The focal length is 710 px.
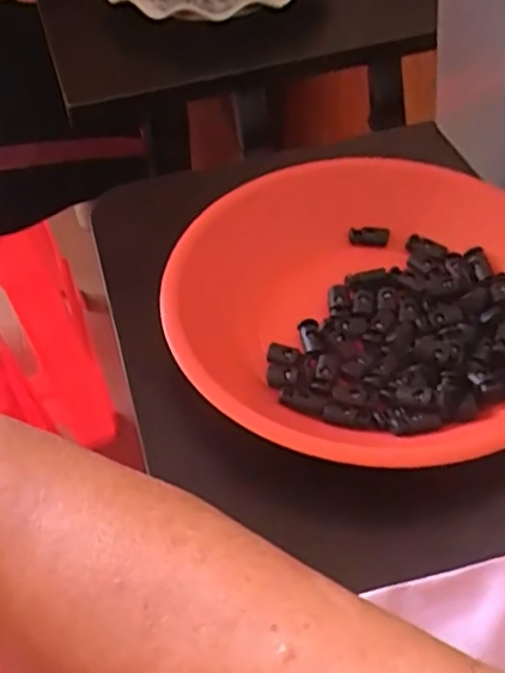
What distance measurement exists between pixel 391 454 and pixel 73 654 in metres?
0.140

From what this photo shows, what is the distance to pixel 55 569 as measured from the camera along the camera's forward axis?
0.713 feet

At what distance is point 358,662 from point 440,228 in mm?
268

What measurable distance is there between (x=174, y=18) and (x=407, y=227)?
272 mm

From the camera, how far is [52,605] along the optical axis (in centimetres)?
21.5

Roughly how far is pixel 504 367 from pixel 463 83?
21.4 centimetres

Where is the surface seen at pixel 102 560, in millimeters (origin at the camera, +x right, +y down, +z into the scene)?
(-48, 72, 217)

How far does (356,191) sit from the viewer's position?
40.2cm

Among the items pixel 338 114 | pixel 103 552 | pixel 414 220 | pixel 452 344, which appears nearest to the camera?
pixel 103 552

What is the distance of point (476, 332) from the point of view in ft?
1.107

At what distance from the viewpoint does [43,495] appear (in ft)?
0.776

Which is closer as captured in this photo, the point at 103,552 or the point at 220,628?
the point at 220,628

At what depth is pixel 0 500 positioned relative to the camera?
235 mm

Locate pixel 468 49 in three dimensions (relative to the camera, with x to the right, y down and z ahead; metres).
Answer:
(0.125, -0.167, 0.450)

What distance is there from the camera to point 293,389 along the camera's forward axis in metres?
0.328

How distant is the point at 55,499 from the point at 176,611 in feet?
0.202

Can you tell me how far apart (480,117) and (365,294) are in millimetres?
163

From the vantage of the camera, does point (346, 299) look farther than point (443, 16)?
No

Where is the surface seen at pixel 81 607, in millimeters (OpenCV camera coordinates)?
(-54, 86, 212)

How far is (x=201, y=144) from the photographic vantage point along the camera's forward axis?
24.04 inches

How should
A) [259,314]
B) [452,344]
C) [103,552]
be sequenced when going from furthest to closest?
[259,314]
[452,344]
[103,552]

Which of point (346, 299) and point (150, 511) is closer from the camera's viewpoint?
point (150, 511)

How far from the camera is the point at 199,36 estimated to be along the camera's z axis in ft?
1.831
